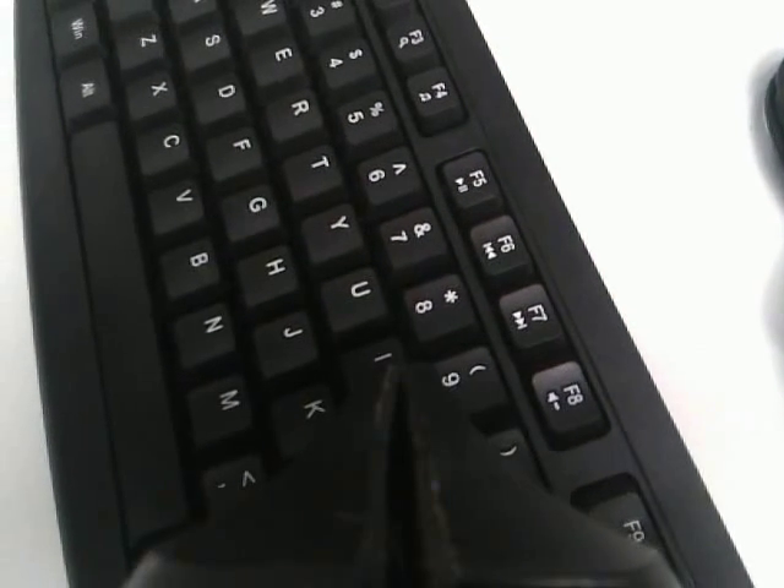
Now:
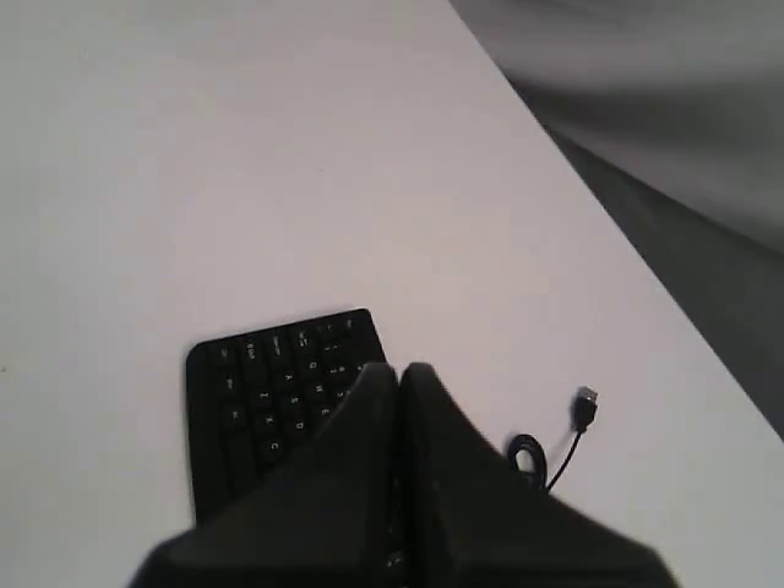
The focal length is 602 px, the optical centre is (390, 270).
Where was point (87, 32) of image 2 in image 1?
out of view
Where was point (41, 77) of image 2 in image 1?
out of view
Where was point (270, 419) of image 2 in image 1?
[164, 93]
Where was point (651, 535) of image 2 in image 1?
out of view
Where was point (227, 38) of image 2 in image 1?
out of view
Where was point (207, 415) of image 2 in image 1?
[41, 106]
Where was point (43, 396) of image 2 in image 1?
out of view
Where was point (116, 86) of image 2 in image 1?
out of view
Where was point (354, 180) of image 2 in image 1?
out of view
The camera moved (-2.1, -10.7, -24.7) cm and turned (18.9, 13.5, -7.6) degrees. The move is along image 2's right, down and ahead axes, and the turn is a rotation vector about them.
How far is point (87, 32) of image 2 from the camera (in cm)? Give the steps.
Same point in image 1: out of view, so can't triangulate
Estimated depth ≈ 66.2 cm
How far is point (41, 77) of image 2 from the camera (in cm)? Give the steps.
Same point in image 1: out of view, so can't triangulate
Estimated depth ≈ 60.9 cm
